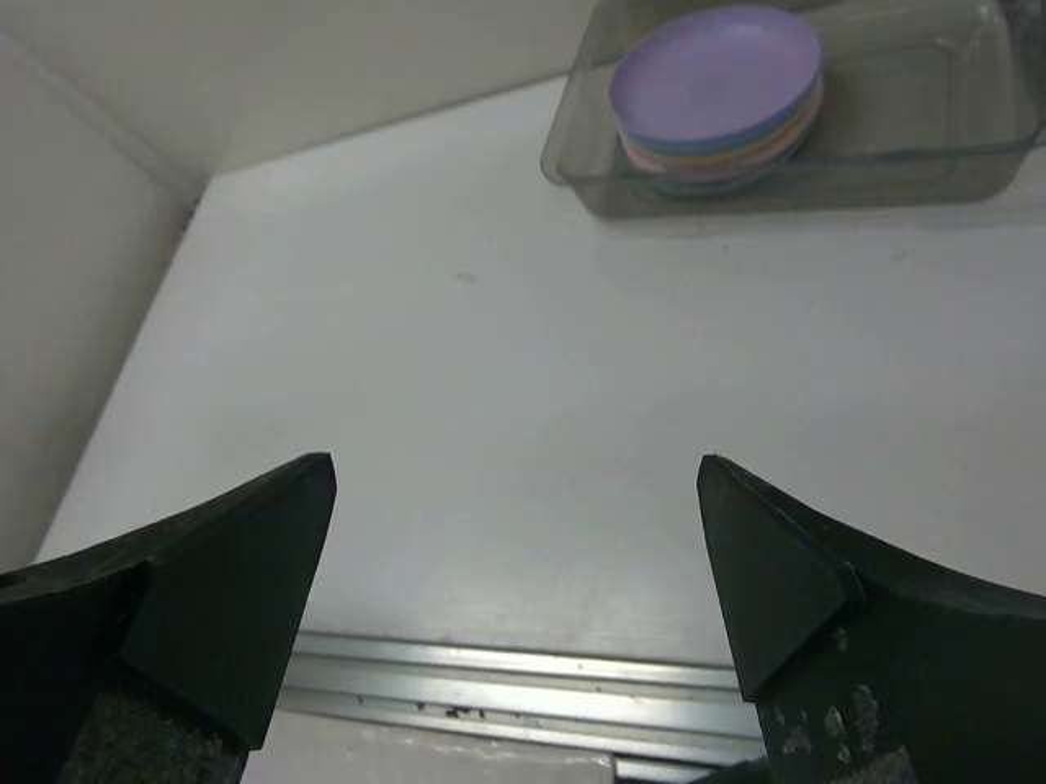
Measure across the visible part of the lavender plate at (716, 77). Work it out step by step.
Physical size ≈ 19.6 cm
Edge pixels: (613, 112), (819, 47)
Size in the image = √((819 − 613)² + (112 − 47)²) = 216 px
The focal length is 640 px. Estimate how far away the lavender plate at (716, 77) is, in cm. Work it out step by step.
Distance from the camera = focal length × physical size / size in the image = 640 × 19.6 / 216 = 58.1 cm
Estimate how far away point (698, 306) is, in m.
0.589
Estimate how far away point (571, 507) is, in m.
0.545
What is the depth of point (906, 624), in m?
0.065
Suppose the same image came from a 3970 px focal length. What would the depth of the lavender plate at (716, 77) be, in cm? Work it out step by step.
Distance from the camera = focal length × physical size / size in the image = 3970 × 19.6 / 216 = 360.2 cm
